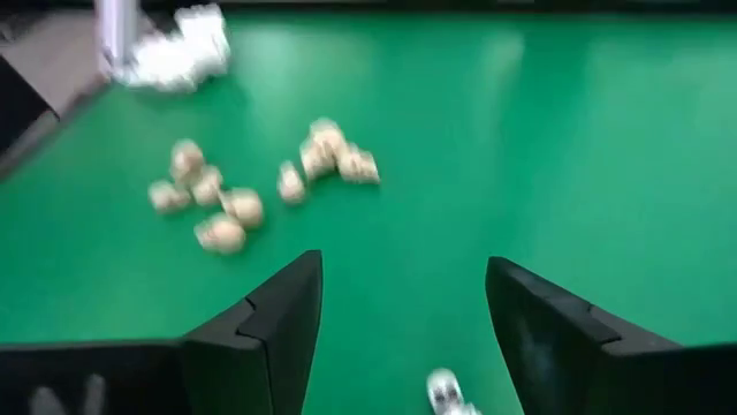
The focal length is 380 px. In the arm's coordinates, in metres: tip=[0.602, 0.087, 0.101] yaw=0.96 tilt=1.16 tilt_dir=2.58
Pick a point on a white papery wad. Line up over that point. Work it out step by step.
White papery wad: pixel (173, 52)
Going straight down, the gripper lands at: (412, 359)
Offset right in the picture ≈ -0.162 m
Offset up in the picture ≈ 0.215 m
Picture right, in the arm's axes = (cos(yaw), sin(yaw)) = (cos(0.96), sin(0.96)) = (0.574, 0.819)
Picture up, in the arm's axes = (-sin(yaw), cos(yaw)) = (-0.819, 0.574)
Move = offset right × picture right + offset up × picture up = -0.162 × (0.574, 0.819) + 0.215 × (-0.819, 0.574) = (-0.269, -0.009) m
New position = tip + move = (0.602, 0.087) + (-0.269, -0.009) = (0.333, 0.078) m
Distance to move = √((-0.269)² + (-0.009)²) = 0.269 m
Lined up already (within 0.02 m)? 0.269 ≥ 0.02, so no
